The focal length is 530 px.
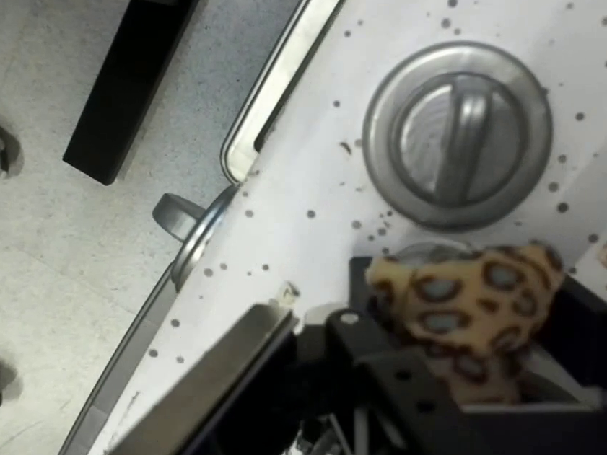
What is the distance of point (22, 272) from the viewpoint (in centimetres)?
86.2

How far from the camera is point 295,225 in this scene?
163mm

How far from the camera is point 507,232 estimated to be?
0.502 ft

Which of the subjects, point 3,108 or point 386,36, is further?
point 3,108

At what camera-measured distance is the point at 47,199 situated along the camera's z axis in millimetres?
816

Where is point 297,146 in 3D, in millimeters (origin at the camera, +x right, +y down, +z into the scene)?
(-2, -24, 157)

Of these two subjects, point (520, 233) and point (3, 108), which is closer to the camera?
point (520, 233)

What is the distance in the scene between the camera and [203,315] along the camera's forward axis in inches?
6.96

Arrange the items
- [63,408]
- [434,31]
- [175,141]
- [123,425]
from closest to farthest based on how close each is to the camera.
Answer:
[434,31] → [123,425] → [175,141] → [63,408]

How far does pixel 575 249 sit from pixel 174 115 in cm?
65.7

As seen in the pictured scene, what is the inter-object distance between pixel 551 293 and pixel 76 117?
0.757 m

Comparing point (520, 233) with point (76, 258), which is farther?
point (76, 258)

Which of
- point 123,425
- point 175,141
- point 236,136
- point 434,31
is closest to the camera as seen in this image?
point 434,31

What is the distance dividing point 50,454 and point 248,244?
38.58 inches

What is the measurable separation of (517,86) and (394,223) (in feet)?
0.170

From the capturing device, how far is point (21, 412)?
0.949m

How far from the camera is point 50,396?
0.929m

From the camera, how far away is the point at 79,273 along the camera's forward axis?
84.5 centimetres

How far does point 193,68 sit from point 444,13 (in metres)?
0.615

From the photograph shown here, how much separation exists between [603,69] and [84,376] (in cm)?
92.7

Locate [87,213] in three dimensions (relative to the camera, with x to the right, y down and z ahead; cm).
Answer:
(-30.9, -2.0, 81.1)

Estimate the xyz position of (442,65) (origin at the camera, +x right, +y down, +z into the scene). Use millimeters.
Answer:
(38, -44, 141)

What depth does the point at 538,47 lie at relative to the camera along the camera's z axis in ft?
0.446
